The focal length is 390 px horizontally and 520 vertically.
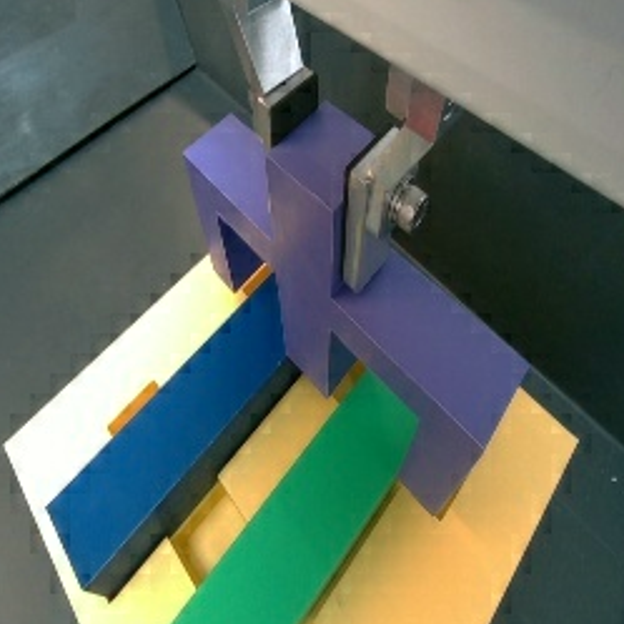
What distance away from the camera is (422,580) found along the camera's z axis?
0.622ft

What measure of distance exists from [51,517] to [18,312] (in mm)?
208

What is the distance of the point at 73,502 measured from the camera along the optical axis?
0.179m

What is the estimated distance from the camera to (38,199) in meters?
0.379

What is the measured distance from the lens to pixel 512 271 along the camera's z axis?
0.928 feet

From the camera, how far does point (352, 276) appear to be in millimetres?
143

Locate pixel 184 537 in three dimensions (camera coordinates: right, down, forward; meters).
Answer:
(-0.071, 0.094, 0.215)

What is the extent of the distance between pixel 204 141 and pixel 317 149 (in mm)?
83

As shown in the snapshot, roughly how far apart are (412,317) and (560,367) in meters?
0.195

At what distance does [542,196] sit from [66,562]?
315mm

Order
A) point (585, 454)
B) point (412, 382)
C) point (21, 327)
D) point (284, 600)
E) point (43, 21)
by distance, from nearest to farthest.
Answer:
point (412, 382), point (284, 600), point (585, 454), point (21, 327), point (43, 21)

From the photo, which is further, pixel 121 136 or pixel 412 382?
pixel 121 136

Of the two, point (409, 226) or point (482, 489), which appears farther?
point (482, 489)

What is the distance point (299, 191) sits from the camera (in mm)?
132

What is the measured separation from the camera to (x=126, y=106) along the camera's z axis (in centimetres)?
42.9

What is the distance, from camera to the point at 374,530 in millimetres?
199

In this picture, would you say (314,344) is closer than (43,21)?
Yes

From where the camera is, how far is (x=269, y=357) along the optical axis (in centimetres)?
21.0

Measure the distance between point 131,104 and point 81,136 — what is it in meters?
0.060

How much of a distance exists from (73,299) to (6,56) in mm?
210

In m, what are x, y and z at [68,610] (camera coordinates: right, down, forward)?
(-0.147, 0.136, 0.231)

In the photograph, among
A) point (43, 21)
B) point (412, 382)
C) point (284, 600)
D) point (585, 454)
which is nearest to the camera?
point (412, 382)

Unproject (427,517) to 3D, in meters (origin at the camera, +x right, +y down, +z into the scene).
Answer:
(0.059, 0.079, 0.201)
